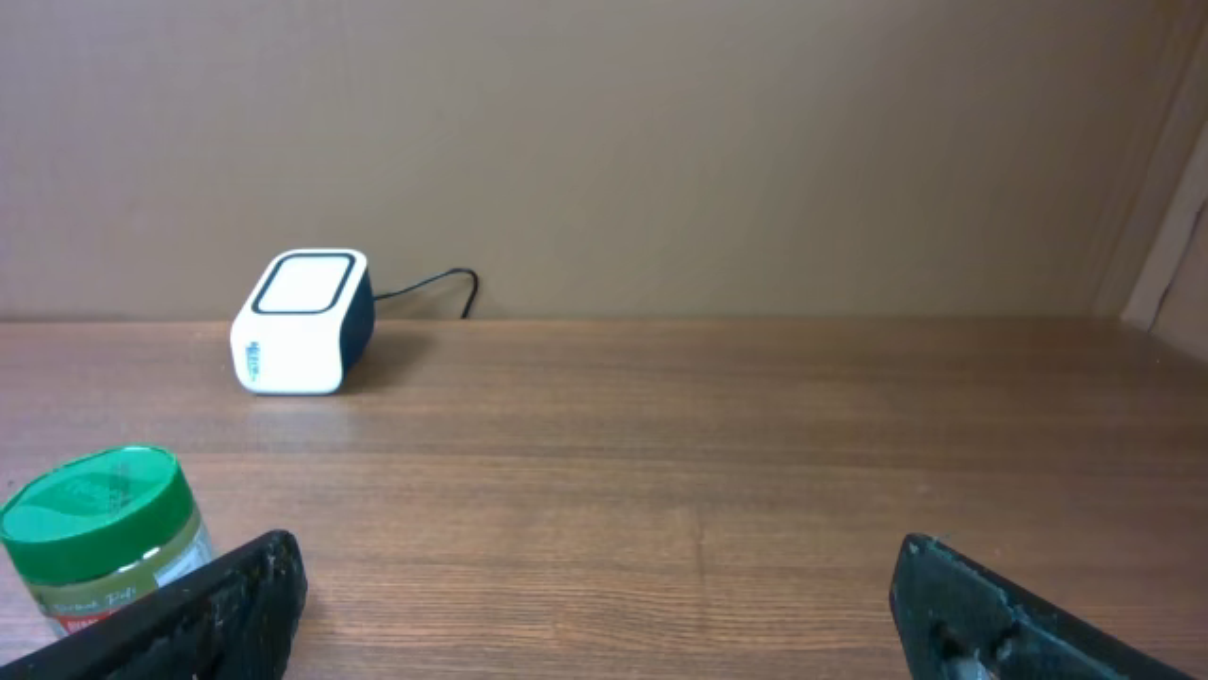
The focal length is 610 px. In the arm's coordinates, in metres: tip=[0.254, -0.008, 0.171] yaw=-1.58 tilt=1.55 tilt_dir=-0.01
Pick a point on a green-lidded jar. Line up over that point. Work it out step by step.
Green-lidded jar: pixel (102, 527)
Going straight down, the gripper lands: below the picture
Gap right in the picture ≈ -0.205 m
Gap up in the picture ≈ 0.119 m
Picture right, in the arm's axes = (cos(yaw), sin(yaw)) = (cos(-1.58), sin(-1.58)) = (-0.009, -1.000)
Picture up, in the arm's axes = (-sin(yaw), cos(yaw)) = (1.000, -0.009)
Move = gap right × picture right + gap up × picture up = -0.205 × (-0.009, -1.000) + 0.119 × (1.000, -0.009) = (0.121, 0.204) m
Target = tip + move = (0.254, -0.008) + (0.121, 0.204) = (0.375, 0.196) m
Distance to move = √(0.121² + 0.204²) = 0.237 m
Already lined up (within 0.02 m)? 0.237 ≥ 0.02, so no
